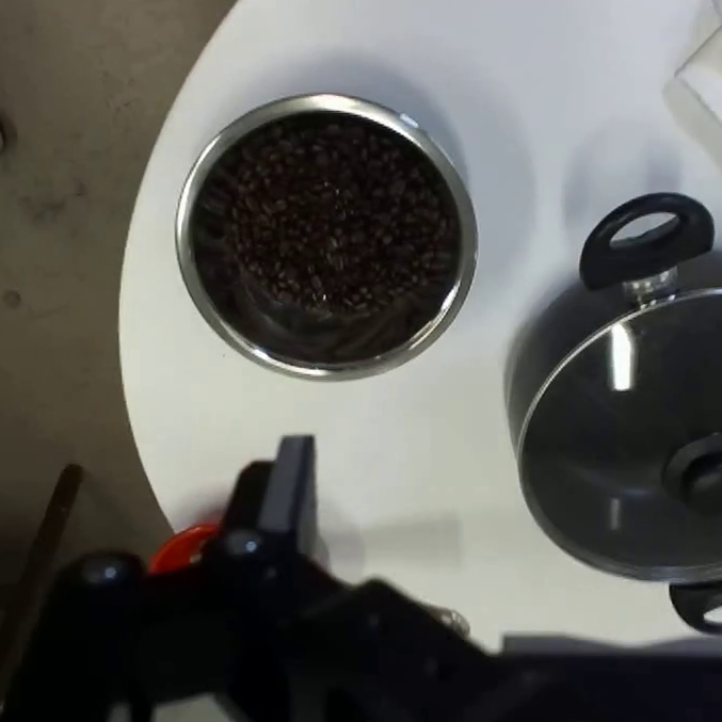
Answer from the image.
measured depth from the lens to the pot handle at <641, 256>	493 millimetres
